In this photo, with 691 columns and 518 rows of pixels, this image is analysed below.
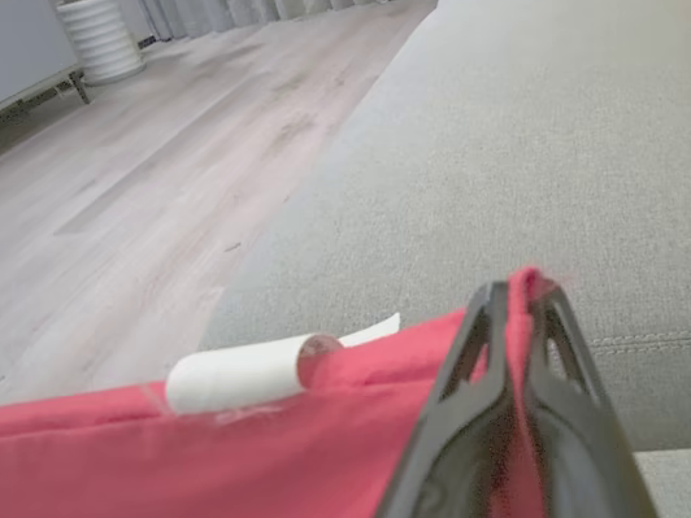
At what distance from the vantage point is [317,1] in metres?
3.51

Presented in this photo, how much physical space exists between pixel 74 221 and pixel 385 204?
1.43 m

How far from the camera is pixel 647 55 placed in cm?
68.2

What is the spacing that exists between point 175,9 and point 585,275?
3.77 metres

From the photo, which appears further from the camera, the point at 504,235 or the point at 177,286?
the point at 177,286

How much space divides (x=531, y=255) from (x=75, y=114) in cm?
275.0

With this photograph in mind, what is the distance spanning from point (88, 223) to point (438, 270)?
1.47 metres

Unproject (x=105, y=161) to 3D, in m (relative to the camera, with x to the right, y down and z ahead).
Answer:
(-0.713, -0.303, 2.204)

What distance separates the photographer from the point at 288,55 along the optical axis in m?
2.85

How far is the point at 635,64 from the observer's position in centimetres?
66.0

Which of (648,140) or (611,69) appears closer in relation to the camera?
(648,140)

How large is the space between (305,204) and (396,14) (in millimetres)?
2605

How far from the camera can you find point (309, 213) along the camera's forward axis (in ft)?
1.96

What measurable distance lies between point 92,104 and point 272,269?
266.4cm

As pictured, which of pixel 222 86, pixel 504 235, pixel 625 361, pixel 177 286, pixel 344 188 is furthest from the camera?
pixel 222 86

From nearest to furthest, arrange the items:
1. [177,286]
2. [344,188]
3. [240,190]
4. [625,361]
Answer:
[625,361], [344,188], [177,286], [240,190]

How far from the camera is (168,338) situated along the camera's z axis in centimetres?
119.6

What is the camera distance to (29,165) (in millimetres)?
2382

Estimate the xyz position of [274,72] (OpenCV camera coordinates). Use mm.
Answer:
(-261, -731, 2627)

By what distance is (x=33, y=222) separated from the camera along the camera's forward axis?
74.71 inches

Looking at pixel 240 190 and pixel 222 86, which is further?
pixel 222 86

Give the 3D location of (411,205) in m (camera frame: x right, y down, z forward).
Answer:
(0.054, -0.045, 0.534)

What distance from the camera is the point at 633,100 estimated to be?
580 mm
